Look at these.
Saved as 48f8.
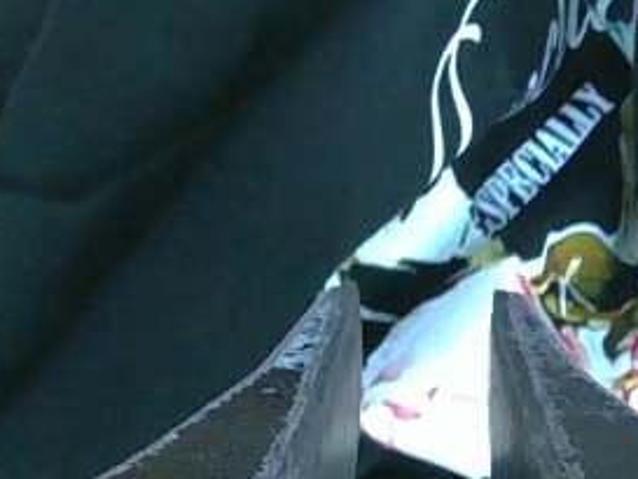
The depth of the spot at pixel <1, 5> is 208 millimetres.
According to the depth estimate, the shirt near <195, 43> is 189 millimetres from the camera.
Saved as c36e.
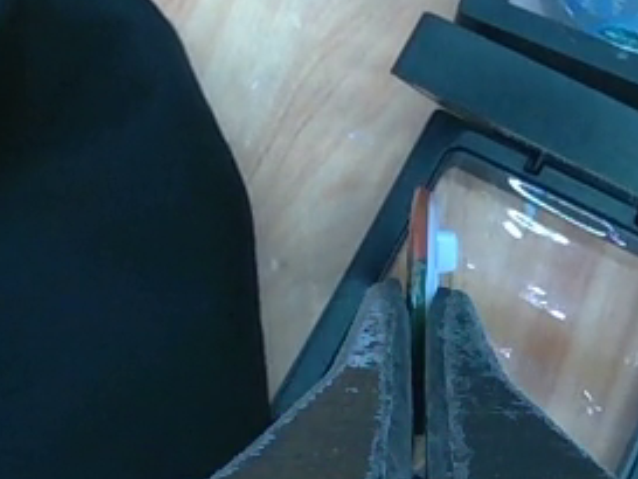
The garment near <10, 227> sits 173 millimetres from the camera.
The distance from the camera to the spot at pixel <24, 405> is 163 millimetres.
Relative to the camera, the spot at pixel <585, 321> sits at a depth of 196 millimetres.
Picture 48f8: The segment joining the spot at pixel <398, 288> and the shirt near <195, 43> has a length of 65 millimetres.
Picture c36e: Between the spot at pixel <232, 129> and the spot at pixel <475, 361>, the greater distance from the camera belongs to the spot at pixel <232, 129>.
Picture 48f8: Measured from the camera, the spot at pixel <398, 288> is 211 millimetres away.
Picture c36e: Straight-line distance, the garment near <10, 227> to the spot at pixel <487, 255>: 89 millimetres.
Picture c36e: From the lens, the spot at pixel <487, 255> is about 201 millimetres away.
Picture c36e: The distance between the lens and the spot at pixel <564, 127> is 133 millimetres.
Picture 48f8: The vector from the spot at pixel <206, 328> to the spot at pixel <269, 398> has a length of 83 millimetres.
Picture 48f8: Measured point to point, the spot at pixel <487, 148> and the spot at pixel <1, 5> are 102 millimetres apart.
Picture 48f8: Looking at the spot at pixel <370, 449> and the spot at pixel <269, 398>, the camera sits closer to the spot at pixel <269, 398>.
